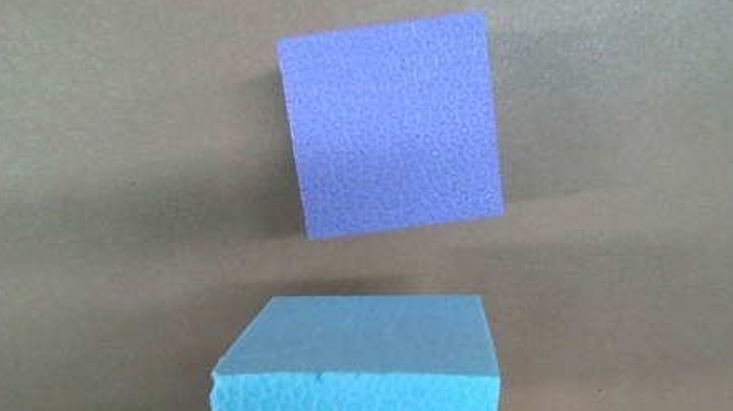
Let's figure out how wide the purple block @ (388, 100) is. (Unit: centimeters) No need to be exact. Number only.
6
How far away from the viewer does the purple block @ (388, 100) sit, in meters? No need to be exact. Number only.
0.18
